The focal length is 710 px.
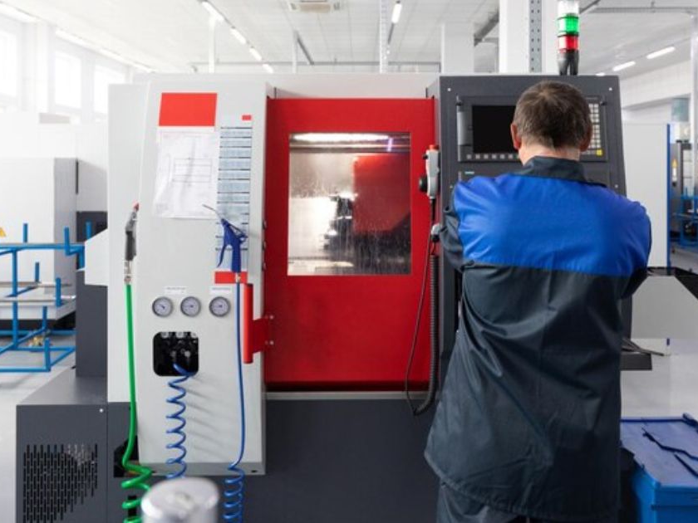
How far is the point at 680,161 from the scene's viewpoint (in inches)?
370

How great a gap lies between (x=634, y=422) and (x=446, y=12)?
9115 millimetres

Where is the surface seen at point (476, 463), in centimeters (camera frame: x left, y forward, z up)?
(-27, 147, -42)

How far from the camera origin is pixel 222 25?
1143 centimetres

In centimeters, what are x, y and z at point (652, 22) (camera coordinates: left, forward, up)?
(-486, 1116, 382)

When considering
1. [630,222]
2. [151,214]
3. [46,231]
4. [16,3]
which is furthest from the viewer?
[16,3]

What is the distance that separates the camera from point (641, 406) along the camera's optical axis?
438 cm

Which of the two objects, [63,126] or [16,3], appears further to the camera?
[16,3]

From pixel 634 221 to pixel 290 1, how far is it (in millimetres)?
8371

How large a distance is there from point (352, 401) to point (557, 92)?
1.11 metres

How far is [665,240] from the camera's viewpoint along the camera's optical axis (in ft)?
16.5

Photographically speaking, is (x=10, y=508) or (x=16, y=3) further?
(x=16, y=3)

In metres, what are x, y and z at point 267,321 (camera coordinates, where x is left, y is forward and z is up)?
(0.23, 2.01, -0.17)

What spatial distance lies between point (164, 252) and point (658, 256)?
419cm

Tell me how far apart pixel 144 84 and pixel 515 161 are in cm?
109

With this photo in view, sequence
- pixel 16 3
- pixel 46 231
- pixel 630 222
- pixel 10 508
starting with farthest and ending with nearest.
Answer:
pixel 16 3, pixel 46 231, pixel 10 508, pixel 630 222

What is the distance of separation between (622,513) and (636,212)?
99cm

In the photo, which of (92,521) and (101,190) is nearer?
(92,521)

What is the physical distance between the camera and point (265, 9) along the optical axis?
10.0 metres

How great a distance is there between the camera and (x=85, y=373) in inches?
94.1

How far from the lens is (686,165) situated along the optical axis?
9.39 metres

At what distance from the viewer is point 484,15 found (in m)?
10.4

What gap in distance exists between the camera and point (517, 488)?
144 centimetres
